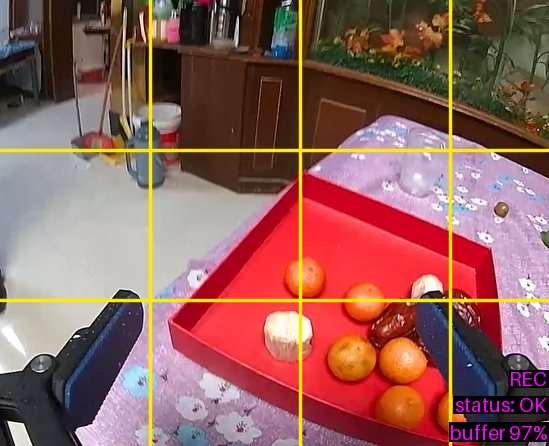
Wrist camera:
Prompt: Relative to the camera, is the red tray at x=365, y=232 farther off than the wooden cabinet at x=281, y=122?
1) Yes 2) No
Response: 2

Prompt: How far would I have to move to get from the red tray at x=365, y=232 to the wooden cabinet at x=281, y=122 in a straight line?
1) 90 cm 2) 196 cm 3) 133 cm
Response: 3

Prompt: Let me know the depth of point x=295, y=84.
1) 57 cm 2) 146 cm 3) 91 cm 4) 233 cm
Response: 2

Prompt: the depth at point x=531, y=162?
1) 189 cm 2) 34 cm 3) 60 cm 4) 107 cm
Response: 4

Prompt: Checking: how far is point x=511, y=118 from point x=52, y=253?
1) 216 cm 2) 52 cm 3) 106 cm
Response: 1

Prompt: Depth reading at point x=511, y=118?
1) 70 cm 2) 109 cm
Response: 2

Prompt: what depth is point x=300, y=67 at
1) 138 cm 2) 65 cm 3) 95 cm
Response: 1

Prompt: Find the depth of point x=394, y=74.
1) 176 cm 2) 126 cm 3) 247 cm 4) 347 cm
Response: 2

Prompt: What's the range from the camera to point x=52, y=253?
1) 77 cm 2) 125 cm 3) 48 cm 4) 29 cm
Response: 2

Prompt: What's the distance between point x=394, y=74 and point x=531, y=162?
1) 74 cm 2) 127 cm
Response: 1

